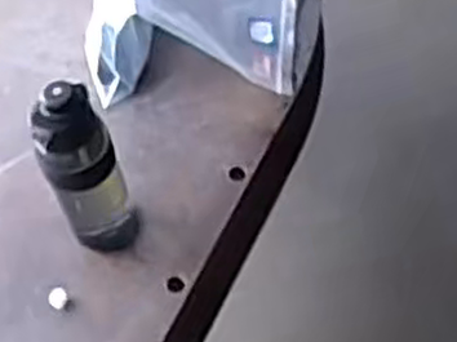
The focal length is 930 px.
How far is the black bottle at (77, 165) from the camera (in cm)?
100.0
